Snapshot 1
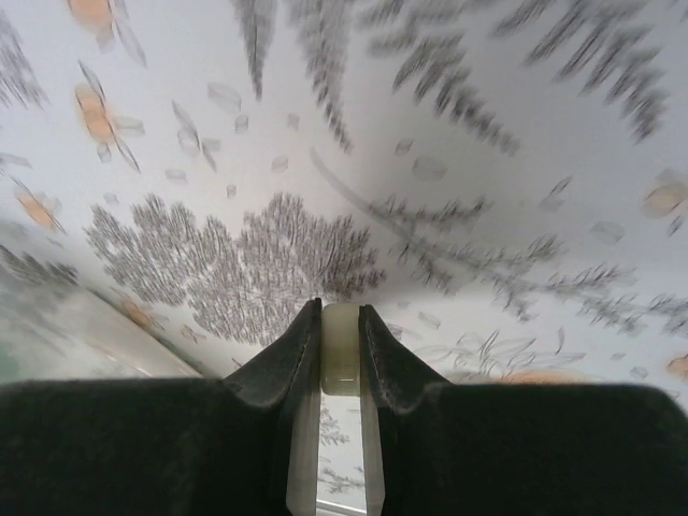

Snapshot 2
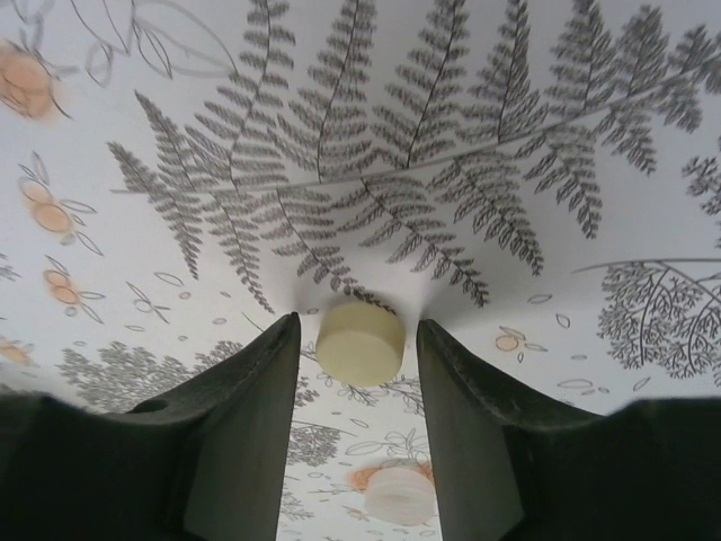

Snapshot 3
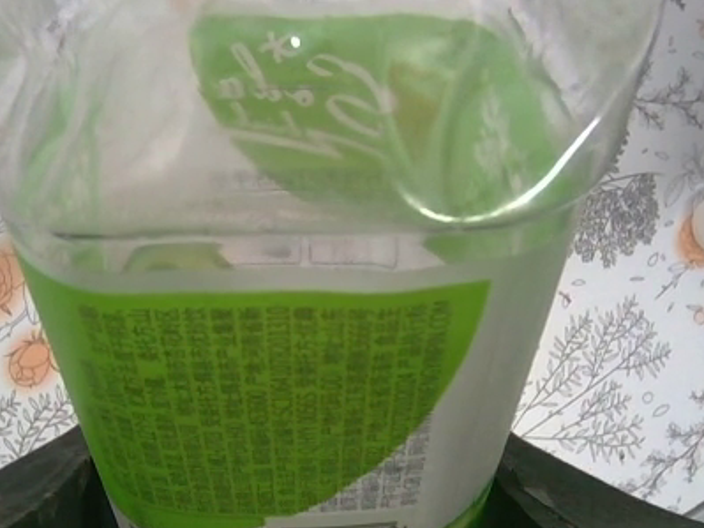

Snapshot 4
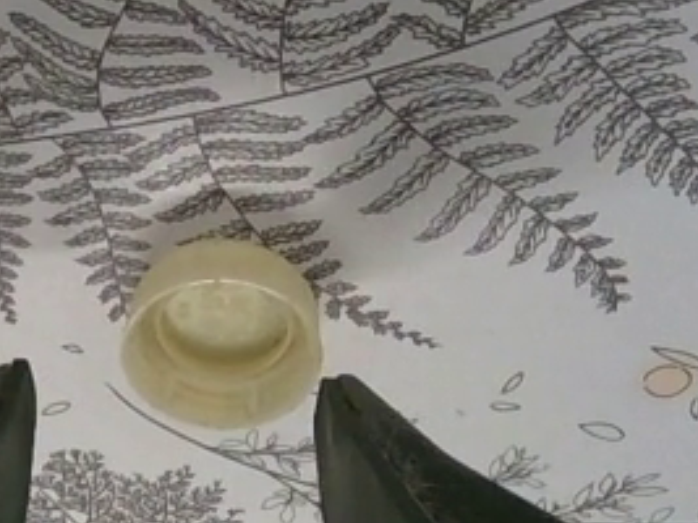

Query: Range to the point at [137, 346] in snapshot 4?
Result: 16.2 cm.
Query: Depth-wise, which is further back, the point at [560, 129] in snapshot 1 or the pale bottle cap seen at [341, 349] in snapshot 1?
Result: The pale bottle cap seen at [341, 349] in snapshot 1.
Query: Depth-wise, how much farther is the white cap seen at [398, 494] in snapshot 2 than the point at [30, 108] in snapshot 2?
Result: 10.2 cm.
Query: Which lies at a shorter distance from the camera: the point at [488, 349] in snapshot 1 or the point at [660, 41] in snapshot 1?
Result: The point at [660, 41] in snapshot 1.
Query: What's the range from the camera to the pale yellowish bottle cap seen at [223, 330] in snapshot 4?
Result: 16.3 cm.
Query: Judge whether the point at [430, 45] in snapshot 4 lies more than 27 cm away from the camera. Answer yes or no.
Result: No.
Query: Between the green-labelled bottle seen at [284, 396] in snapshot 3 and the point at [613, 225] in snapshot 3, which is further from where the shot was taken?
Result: The point at [613, 225] in snapshot 3.
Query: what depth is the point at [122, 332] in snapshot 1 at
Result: 19.7 cm.
